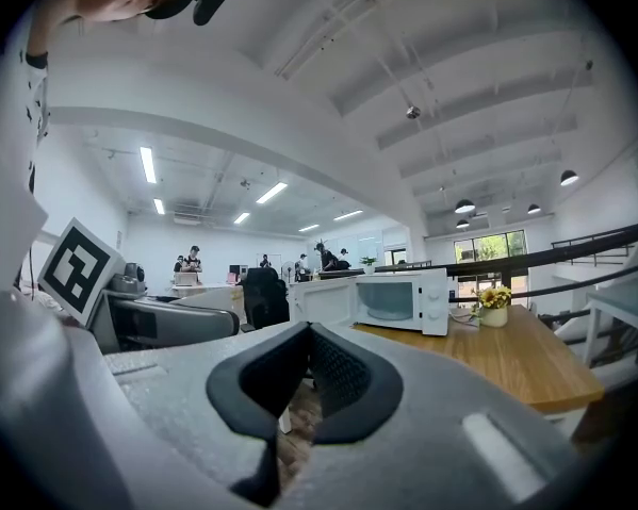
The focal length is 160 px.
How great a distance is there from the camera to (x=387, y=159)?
342.0 centimetres

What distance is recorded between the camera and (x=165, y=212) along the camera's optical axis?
413.4cm

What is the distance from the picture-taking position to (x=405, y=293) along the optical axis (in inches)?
29.87

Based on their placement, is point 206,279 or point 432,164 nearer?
point 432,164

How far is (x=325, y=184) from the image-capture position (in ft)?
6.659

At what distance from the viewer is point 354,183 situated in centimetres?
223.9

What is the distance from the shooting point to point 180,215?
174.18 inches

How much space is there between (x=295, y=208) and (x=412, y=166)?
3842 millimetres

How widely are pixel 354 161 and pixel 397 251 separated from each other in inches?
139.53

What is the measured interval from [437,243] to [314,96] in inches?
221.87

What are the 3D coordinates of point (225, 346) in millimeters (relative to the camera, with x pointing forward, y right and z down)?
(68, -46, 46)

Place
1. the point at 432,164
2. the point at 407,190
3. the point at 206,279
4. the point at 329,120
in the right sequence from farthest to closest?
the point at 206,279, the point at 407,190, the point at 432,164, the point at 329,120

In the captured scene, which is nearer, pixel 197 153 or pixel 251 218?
pixel 197 153

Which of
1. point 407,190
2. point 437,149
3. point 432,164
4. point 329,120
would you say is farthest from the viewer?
point 407,190

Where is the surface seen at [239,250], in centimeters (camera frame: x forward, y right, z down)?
(576.3, -305.3, -14.4)

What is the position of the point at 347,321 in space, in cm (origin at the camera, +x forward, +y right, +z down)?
(77.5, 14.4, 33.2)

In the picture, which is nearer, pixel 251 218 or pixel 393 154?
pixel 393 154

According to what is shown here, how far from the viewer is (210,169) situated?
2.990 metres

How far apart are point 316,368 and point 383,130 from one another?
392.7cm

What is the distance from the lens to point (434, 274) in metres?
0.547

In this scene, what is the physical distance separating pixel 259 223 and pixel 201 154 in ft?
11.048

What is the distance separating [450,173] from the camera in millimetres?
3353

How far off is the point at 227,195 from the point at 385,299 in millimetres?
5038
